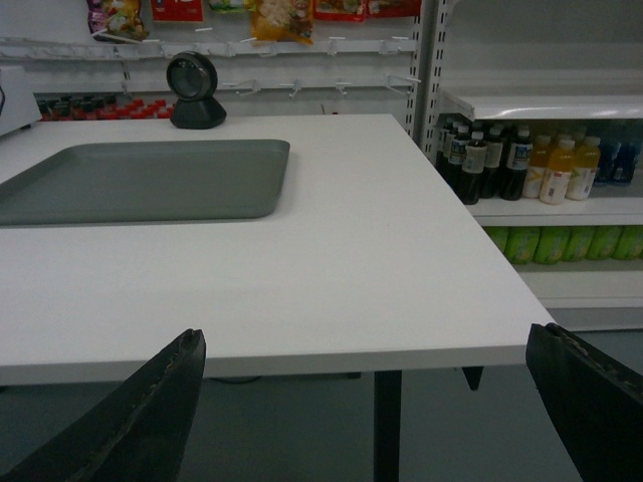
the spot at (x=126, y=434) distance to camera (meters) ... 0.07
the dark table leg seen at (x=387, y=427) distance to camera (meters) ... 0.62
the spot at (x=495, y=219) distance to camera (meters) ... 1.14
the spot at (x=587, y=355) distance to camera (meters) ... 0.08
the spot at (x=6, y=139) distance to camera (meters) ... 0.74
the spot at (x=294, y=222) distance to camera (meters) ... 0.44
